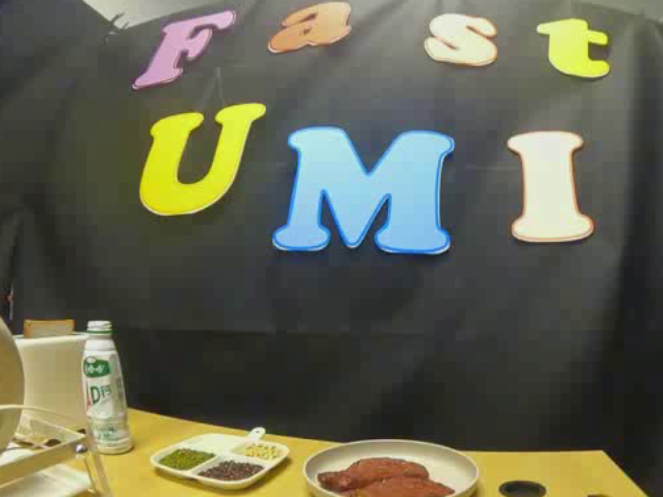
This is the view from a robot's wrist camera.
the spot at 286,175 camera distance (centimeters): 93
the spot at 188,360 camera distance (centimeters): 87
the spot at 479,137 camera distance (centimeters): 87
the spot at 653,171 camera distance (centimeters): 71
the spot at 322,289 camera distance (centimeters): 84
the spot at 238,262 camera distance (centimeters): 90
